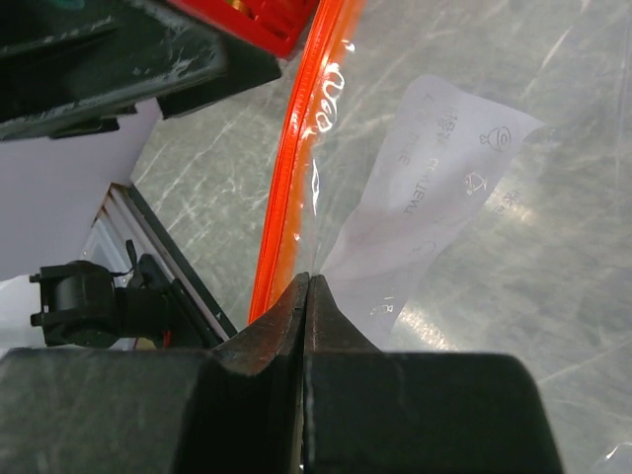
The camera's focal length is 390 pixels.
Query: How far would I have to move to get from the zipper @ (296, 148) to the zip-top bag @ (444, 168) in a straight line (metres)?
Result: 0.210 metres.
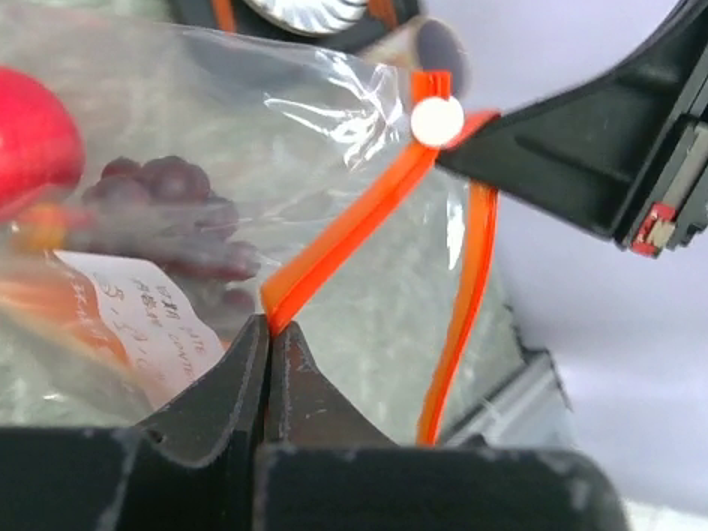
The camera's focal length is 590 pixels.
Query: How far would I have to move to get from the point at (548, 69) to the white slider @ (435, 119) in a straight line (metres)?
Result: 0.513 metres.
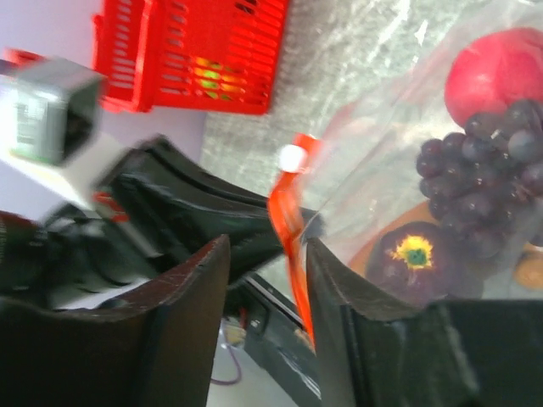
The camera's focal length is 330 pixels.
Query: How far would I have to move to get from the point at (358, 287) to the zipper @ (287, 212) in a straight line (metres)?
Result: 0.120 metres.
